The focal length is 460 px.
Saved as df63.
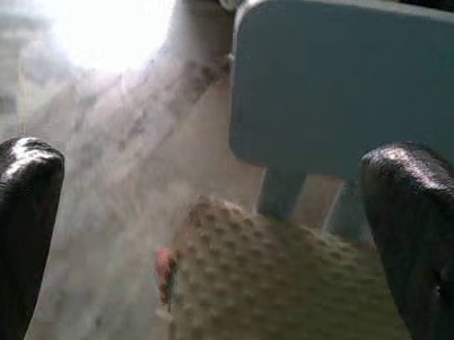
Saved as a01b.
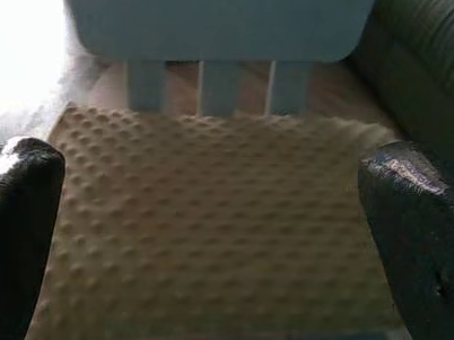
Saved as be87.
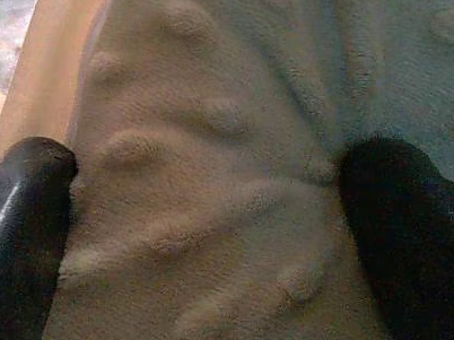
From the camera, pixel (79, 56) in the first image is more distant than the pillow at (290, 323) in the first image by 83.5 centimetres.
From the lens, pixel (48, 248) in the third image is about 7.7 centimetres away.
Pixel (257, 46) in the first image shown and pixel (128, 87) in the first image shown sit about 87.9 centimetres from each other.
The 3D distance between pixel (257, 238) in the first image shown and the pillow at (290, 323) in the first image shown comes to 9.5 centimetres.
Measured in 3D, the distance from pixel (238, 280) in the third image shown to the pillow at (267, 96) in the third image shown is 3.6 centimetres.
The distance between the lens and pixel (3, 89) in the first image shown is 115.1 centimetres.
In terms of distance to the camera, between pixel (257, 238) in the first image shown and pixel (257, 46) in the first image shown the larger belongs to pixel (257, 238) in the first image shown.
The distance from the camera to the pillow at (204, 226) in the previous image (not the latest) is 42.0 centimetres.
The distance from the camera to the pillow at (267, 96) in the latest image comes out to 9.2 centimetres.
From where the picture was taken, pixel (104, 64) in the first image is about 129.0 centimetres away.
